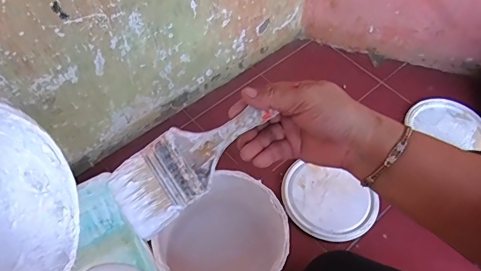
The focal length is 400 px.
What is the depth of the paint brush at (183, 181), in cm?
39.8
